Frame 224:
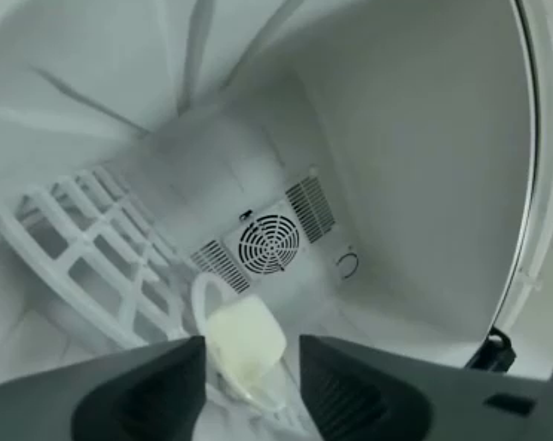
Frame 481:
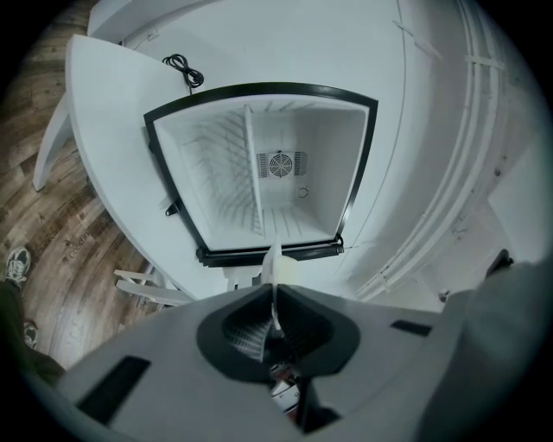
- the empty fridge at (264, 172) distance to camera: 46.3 centimeters.
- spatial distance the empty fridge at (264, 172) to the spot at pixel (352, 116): 32.5 centimeters.
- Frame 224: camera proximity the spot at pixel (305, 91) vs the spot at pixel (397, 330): The spot at pixel (305, 91).
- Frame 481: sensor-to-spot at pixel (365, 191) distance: 114.1 centimeters.
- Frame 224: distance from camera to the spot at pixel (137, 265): 11.9 centimeters.
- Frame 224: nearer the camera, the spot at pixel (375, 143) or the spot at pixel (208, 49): The spot at pixel (208, 49).
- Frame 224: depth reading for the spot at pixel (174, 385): 6.3 centimeters.
